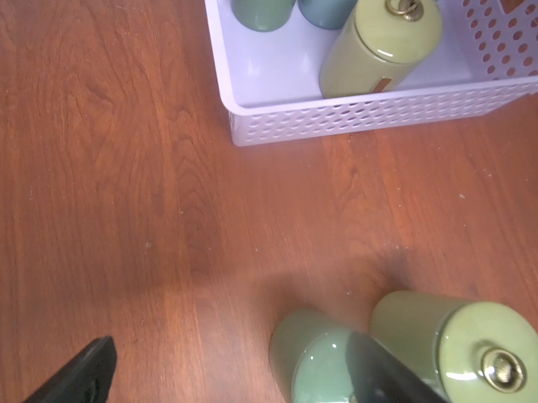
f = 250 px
Q: Which side of the image centre is crowded by the basket @ <491, 63>, right or left?
A: right
Q: Between the canister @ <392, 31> and the image centre, which has the larger pixel x-coordinate, the centre or the object?
A: the object
Q: Which side of centre, right or left, is the only one the canister is absent from?
A: left
